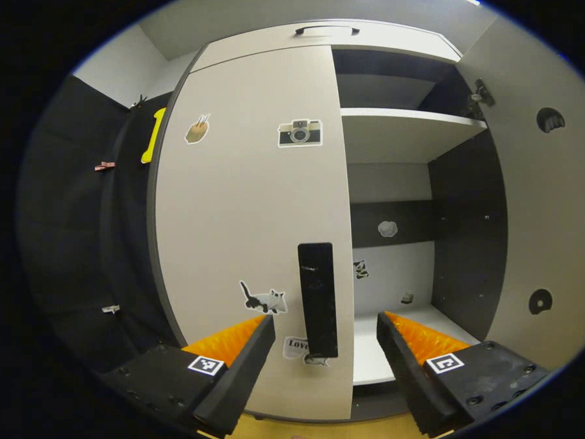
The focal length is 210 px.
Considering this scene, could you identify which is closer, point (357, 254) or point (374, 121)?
point (374, 121)

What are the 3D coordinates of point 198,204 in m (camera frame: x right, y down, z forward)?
(-0.114, -0.020, 0.234)

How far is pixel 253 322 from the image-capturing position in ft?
0.437

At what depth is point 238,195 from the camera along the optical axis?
224mm

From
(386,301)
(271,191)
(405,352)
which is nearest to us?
(405,352)

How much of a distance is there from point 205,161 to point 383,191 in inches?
16.49

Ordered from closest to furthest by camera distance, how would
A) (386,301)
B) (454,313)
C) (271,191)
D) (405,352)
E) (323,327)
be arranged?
(405,352) < (323,327) < (271,191) < (454,313) < (386,301)

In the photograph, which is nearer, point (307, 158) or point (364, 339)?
point (307, 158)

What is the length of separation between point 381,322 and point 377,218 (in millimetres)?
401

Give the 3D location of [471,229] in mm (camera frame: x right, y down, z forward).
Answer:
(331, 23, 282)

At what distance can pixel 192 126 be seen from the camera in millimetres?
240

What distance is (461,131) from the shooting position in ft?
0.752

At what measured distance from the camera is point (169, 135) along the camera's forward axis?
0.247 meters

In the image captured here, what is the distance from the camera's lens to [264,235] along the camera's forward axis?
0.218 meters

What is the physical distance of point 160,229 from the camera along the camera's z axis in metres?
0.245

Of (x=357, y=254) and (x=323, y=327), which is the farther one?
(x=357, y=254)

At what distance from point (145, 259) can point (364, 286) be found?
721mm

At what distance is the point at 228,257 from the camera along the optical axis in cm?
22.6

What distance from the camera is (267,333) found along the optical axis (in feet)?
0.431

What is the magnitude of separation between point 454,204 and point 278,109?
1.313 ft

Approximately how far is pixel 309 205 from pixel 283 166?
0.180 feet

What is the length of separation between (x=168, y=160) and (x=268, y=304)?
25.1 cm

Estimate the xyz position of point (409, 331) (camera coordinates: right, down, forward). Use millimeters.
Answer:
(69, 80, 97)
